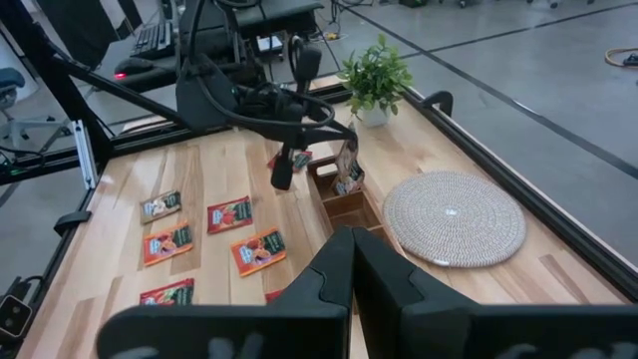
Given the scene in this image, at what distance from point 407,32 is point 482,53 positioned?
1090mm

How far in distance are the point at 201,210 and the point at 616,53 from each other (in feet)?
11.695

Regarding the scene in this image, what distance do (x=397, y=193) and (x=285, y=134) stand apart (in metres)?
0.223

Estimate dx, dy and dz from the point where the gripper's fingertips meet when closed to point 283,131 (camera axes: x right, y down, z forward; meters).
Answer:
(-0.054, -0.081, 0.286)

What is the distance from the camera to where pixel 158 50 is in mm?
1088

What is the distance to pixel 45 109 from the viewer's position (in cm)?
319.0

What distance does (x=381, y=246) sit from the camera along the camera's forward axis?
8.8 cm

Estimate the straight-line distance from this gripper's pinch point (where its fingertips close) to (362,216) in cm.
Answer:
39.3

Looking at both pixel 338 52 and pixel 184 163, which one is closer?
pixel 184 163

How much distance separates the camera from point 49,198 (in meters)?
2.195

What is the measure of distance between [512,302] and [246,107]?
15.18 inches

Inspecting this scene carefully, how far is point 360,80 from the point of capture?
0.646 m

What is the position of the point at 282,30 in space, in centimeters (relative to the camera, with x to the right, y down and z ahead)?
(-13.5, -55.6, 118.1)

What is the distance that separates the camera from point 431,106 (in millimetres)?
711

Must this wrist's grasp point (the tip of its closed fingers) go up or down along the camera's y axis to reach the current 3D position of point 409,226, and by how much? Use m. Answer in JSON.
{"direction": "down", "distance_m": 0.047}

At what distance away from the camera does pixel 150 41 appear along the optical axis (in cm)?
118.4

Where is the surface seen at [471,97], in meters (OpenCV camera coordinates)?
(1.167, -0.653, 2.475)

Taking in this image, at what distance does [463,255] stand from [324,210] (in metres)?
0.193

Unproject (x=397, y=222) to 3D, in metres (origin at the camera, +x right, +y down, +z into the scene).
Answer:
(0.116, 0.060, 0.481)

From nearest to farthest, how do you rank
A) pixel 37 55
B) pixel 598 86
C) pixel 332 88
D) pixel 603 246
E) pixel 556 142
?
pixel 603 246 < pixel 37 55 < pixel 332 88 < pixel 556 142 < pixel 598 86

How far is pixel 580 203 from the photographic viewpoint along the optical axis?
1528 mm

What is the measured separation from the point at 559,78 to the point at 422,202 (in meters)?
2.764

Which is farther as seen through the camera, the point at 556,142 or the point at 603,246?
the point at 556,142

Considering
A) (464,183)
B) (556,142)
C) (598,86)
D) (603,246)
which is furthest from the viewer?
(598,86)

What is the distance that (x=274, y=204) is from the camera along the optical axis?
0.558 m

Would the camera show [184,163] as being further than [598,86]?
No

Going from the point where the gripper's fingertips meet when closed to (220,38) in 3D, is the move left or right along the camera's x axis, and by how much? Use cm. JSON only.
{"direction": "left", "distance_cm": 13.2}
